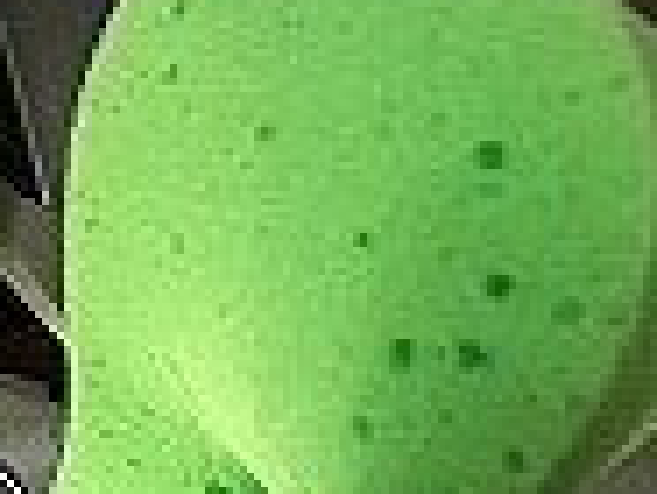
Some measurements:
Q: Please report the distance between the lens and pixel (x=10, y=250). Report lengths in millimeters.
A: 216 millimeters
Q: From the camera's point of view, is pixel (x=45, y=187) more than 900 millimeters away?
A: no
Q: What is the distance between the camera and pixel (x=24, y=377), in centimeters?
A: 21.9 centimeters
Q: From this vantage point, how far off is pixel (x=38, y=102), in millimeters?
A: 411 millimeters
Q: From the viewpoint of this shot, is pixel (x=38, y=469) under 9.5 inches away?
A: no
